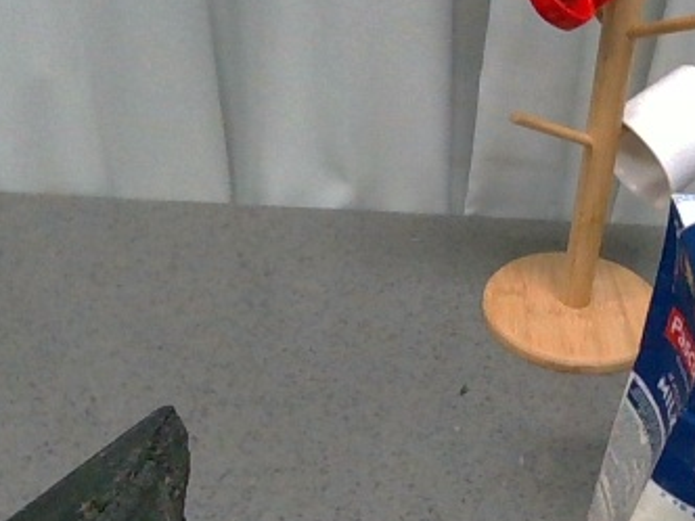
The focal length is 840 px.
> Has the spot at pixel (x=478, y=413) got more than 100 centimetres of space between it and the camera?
No.
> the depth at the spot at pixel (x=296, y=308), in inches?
23.3 inches.
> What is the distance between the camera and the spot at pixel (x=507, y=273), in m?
0.607 metres.
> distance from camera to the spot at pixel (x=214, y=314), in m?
0.589 metres.
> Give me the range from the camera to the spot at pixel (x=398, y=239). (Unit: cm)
67.0 centimetres.
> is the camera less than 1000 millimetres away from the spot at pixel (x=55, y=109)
Yes.
